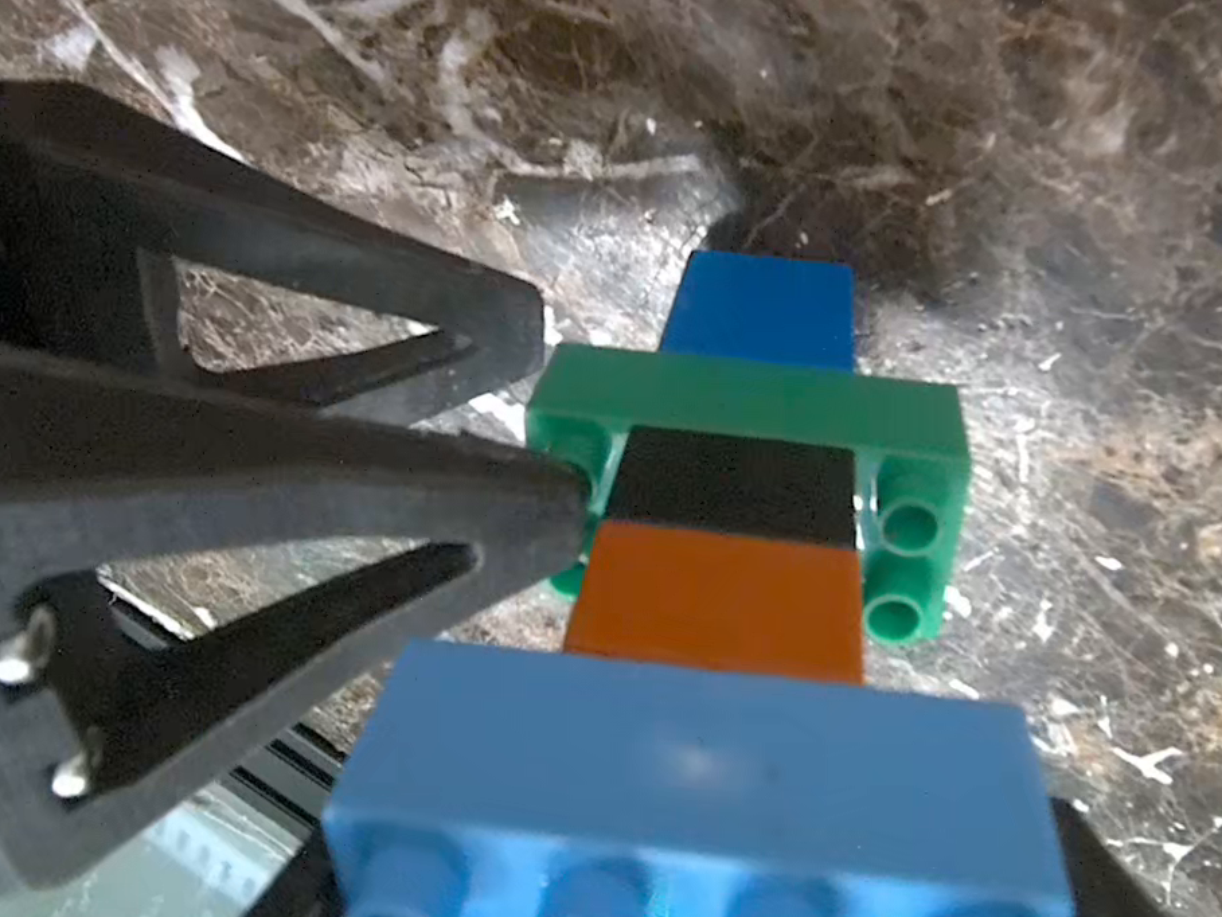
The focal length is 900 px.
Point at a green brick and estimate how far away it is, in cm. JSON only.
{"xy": [604, 391], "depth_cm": 13.4}
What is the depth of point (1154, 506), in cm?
17.8
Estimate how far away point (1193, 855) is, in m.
0.214
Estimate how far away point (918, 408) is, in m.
0.134
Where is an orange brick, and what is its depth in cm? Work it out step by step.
Position in the image: (693, 599)
Endpoints: (582, 585), (860, 619)
Size in pixels = √((860 − 582)² + (619 − 585)²) = 280 px
Physical size ≈ 3.2 cm
Depth = focal length × physical size ÷ size in pixels = 900 × 3.2 ÷ 280 = 10.3 cm
